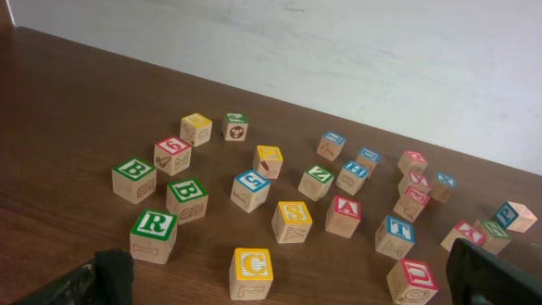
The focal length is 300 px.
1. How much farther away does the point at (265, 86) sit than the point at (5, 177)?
30.7 centimeters
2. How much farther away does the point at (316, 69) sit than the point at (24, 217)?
30.5 centimeters
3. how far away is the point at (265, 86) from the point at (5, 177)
42.2 centimeters
